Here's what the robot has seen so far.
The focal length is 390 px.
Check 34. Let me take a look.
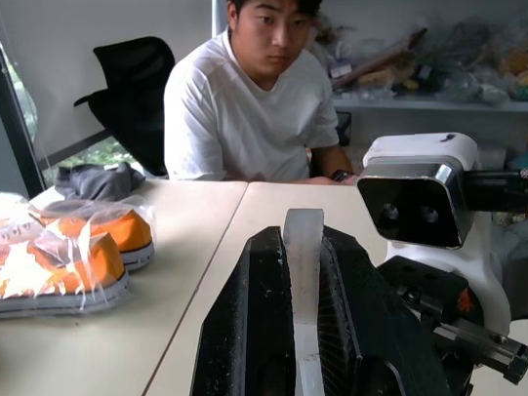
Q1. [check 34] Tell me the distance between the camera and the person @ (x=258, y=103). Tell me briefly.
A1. Roughly 91.6cm from the viewpoint.

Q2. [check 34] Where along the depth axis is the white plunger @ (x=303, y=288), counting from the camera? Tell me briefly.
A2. 9.6cm, roughly.

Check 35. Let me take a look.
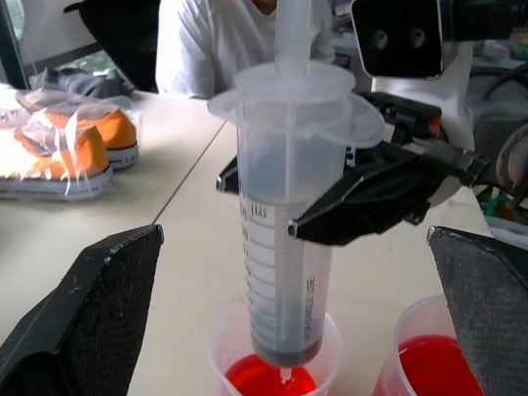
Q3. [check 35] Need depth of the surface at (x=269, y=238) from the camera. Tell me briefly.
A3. 15.1cm from the camera.

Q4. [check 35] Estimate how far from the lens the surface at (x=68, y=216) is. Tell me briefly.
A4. I'd estimate 43.9cm.

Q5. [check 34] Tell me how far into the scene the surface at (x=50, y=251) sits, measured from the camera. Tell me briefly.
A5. It's roughly 43.2cm from the lens.

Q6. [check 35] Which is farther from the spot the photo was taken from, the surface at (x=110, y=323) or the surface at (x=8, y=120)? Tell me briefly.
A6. The surface at (x=8, y=120), I'd say.

